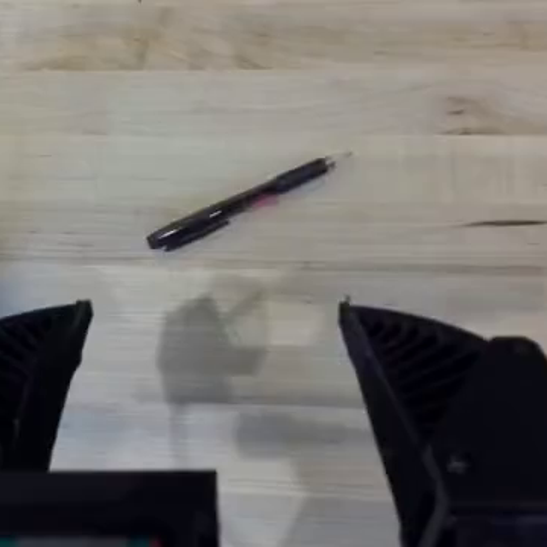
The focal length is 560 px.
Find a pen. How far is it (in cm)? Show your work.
Pixel: (242, 201)
Edges: (148, 247), (337, 163)
Span in the image = sqrt((337 - 148)^2 + (247 - 163)^2) = 207 px
Actual span ≈ 13.8 cm
Depth = focal length * actual span / span in the image = 560 * 13.8 / 207 = 37.3 cm
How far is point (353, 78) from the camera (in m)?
0.375
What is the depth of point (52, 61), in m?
0.395
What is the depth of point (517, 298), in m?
0.355
